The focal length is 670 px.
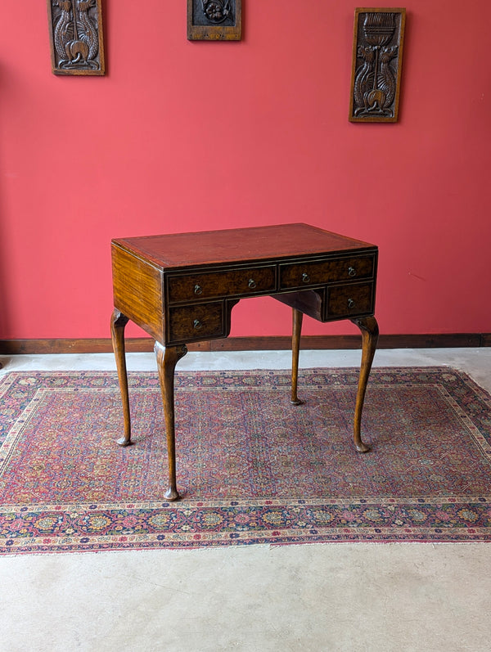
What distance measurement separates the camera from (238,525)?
2.44 metres

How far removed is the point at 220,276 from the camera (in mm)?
2416

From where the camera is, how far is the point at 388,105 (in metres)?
3.88

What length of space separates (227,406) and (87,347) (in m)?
1.17

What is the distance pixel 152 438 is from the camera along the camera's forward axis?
306cm

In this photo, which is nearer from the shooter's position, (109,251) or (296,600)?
(296,600)

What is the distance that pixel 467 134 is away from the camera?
3.99 meters

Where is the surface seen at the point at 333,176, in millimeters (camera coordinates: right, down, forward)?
(520, -885, 3988)

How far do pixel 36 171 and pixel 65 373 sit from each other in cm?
116

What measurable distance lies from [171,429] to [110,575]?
0.56 m

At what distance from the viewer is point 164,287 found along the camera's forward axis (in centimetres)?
231

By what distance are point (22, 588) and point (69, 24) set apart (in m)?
2.87

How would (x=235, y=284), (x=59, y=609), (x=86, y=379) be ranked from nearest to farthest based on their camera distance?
1. (x=59, y=609)
2. (x=235, y=284)
3. (x=86, y=379)

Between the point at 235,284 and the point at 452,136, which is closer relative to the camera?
the point at 235,284

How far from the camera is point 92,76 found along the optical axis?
12.2ft

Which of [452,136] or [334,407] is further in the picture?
[452,136]

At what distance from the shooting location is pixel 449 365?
399cm

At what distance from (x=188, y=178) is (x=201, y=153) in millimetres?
163

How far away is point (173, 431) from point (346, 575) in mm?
799

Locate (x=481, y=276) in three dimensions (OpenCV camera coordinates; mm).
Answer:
(1476, -307, 4219)

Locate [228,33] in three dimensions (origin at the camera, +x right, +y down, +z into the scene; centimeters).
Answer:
(-9, -161, 370)

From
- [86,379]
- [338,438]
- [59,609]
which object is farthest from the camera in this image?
[86,379]

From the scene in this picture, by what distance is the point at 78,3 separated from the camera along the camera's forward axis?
3.59 meters
